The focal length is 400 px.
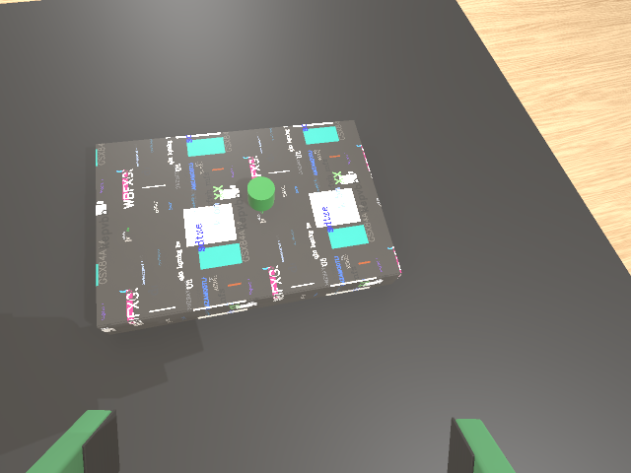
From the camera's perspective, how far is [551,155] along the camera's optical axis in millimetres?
424

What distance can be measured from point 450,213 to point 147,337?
11.14 inches

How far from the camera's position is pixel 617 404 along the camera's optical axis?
324mm

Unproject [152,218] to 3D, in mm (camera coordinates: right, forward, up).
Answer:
(-127, 312, 14)

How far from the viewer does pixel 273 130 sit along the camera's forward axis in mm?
361

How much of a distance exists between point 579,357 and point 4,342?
44.8cm

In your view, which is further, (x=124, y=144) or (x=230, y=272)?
(x=124, y=144)

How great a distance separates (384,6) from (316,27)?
3.78 inches

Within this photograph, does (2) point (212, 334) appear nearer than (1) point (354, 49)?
Yes

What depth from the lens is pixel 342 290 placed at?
326 millimetres

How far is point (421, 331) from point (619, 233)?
1458 mm

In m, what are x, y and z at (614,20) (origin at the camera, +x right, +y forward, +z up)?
(1.428, 1.913, 1.032)

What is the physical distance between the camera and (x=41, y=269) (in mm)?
313

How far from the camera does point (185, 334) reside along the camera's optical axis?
30.6 centimetres

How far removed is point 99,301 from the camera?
0.282 metres

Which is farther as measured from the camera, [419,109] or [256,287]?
[419,109]

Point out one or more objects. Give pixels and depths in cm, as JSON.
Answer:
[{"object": "book", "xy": [211, 233], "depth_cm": 31.3}, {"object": "cap", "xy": [260, 193], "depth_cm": 31.2}]

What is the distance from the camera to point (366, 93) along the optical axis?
429 millimetres
